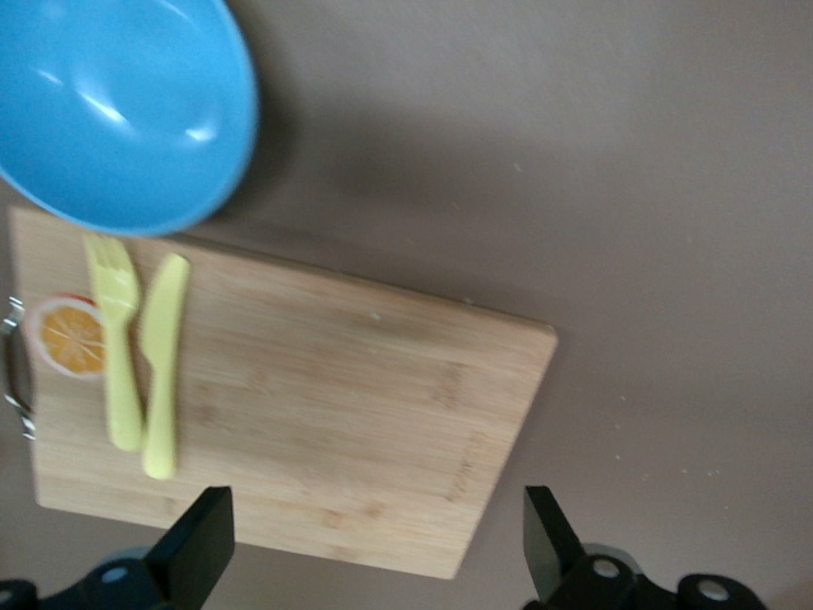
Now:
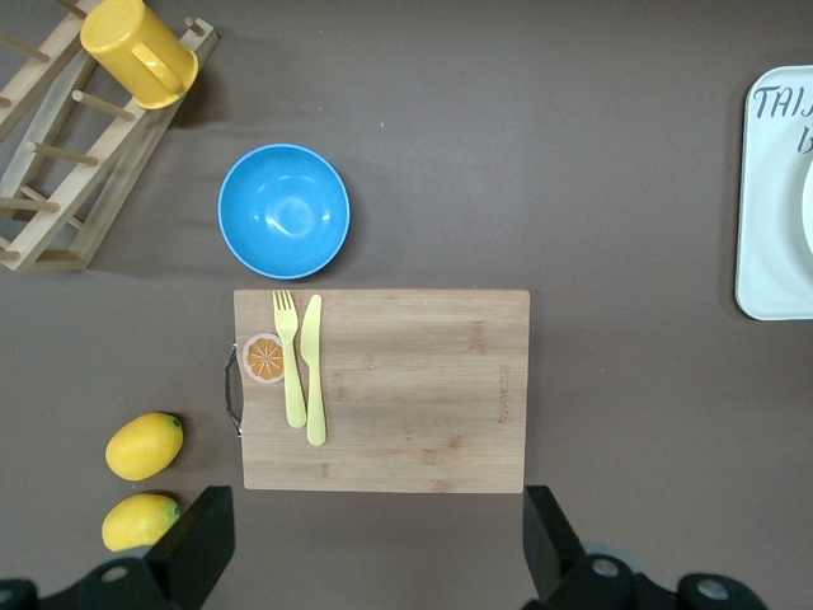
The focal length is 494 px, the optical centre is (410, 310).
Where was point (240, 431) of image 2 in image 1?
[31, 430]
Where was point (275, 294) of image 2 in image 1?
[95, 236]
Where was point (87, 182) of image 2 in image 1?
out of view
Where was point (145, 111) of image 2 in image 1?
out of view
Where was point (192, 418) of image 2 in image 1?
out of view
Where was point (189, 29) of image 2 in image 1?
out of view
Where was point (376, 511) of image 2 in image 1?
[244, 556]
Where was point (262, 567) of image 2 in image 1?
hidden
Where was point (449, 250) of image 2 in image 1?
[441, 231]
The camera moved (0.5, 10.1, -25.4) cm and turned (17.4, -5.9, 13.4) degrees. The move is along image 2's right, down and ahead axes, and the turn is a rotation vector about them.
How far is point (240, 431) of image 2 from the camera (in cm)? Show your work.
Same point in image 1: (31, 430)
Lens distortion: small
With the camera's turn undone = (31, 430) rotated by (-17.4, 5.9, -13.4) degrees = (113, 682)
Shift in y = 682 - 431 = 251 px
Pixels from centre = 682 - 310 = 372 px
Depth = (focal length * move down - pixels from centre * move ahead) / shift = (494 * 10.1 - 372 * (-25.4)) / 251 = (4989.4 - (-9448.8)) / 251 = 14438.2 / 251 = 57.5 cm
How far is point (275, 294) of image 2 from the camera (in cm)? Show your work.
Same point in image 1: (95, 236)
Lens distortion: small
With the camera's turn undone = (95, 236) rotated by (-17.4, 5.9, -13.4) degrees = (165, 453)
Shift in y = 453 - 294 = 159 px
Pixels from centre = 453 - 310 = 143 px
Depth = (focal length * move down - pixels from centre * move ahead) / shift = (494 * 10.1 - 143 * (-25.4)) / 159 = (4989.4 - (-3632.2)) / 159 = 8621.6 / 159 = 54.2 cm
